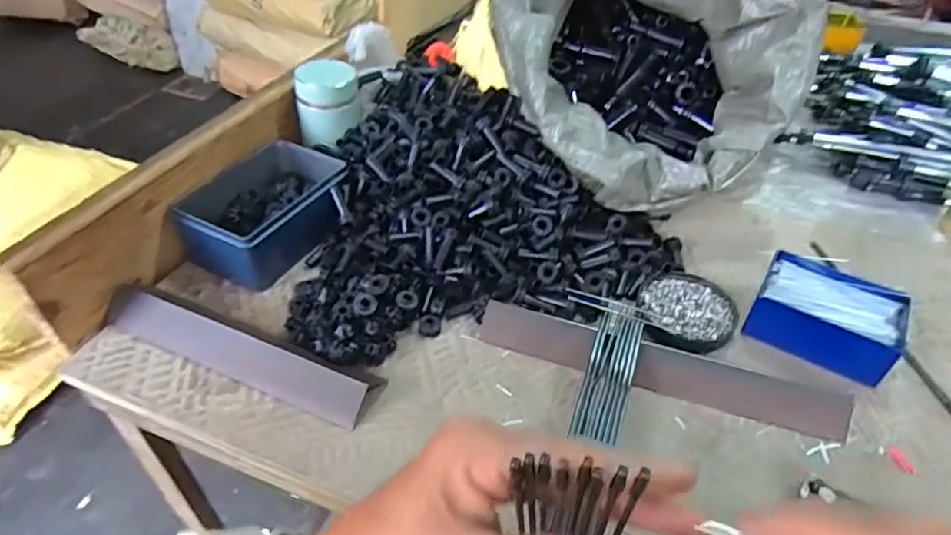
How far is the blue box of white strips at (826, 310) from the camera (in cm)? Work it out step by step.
Edge pixels: (759, 289), (904, 348)
Physical size ~ 13.4 cm
Size in pixels = sqrt((904 - 759)**2 + (348 - 289)**2) = 157 px
Focal length ~ 590 px
Distance from the camera = focal length * physical size / size in pixels = 590 * 13.4 / 157 = 50.4 cm
